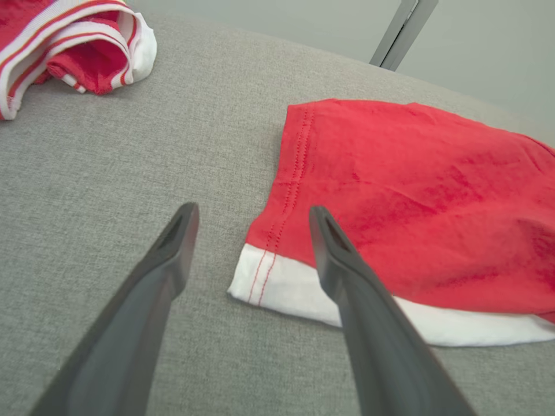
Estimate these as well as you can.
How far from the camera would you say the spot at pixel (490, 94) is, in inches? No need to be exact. Its depth is about 31 inches.
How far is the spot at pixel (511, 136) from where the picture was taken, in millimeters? 229 millimeters from the camera.
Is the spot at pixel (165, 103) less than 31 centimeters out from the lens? Yes
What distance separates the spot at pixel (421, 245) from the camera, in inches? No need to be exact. I'd estimate 7 inches.
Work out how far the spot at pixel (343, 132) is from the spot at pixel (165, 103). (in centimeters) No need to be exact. ~13 centimeters
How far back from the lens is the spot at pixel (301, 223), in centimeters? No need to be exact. It's roughly 16 centimeters from the lens.
